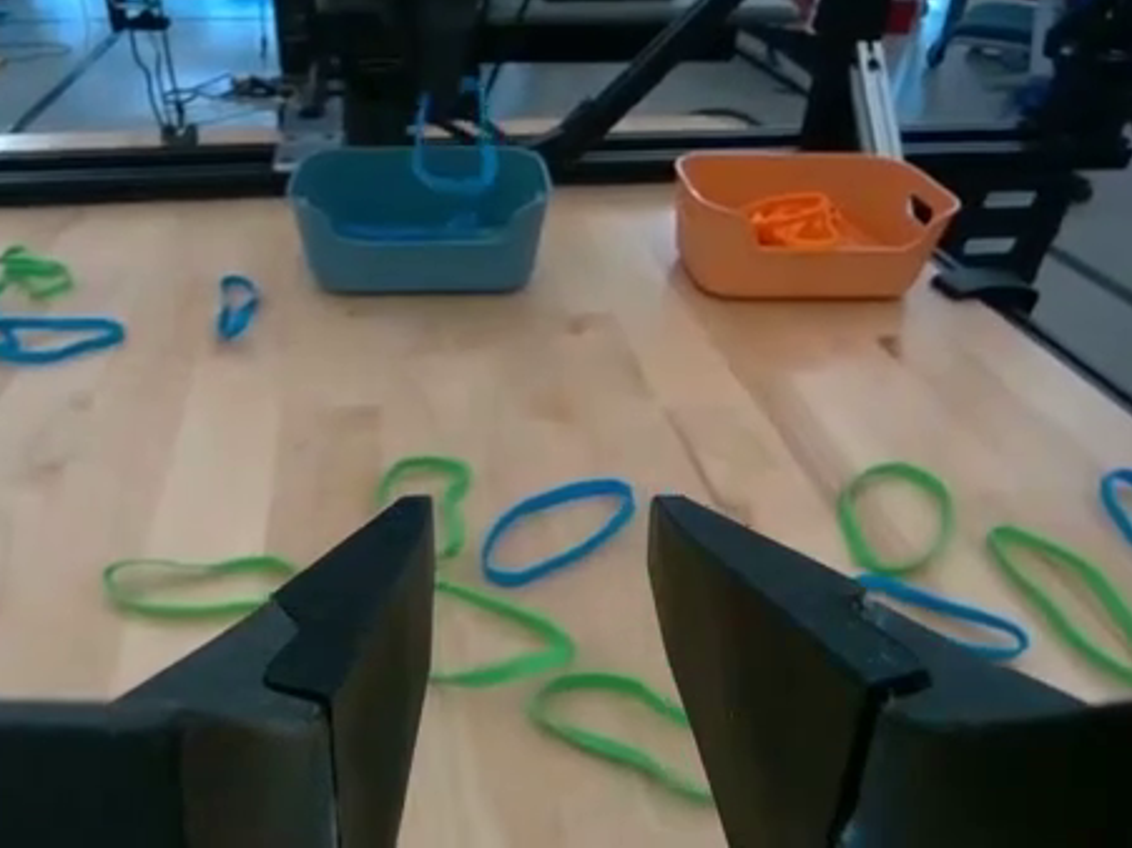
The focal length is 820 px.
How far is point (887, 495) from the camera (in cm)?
34.9
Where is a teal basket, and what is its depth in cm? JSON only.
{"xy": [400, 257], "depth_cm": 47.2}
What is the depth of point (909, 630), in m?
0.07
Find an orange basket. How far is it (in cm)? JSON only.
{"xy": [892, 209], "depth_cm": 52.3}
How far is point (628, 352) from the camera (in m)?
0.44
